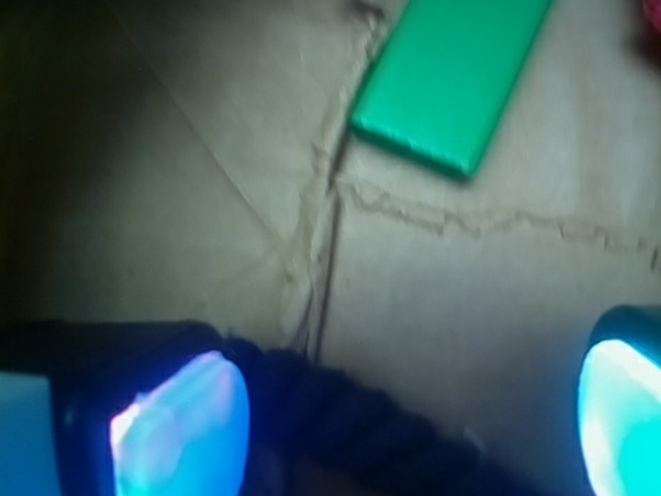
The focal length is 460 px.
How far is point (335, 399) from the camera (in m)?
0.092
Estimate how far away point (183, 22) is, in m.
0.112
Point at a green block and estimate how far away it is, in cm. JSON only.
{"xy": [439, 84], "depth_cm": 9.7}
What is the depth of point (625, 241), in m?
0.107
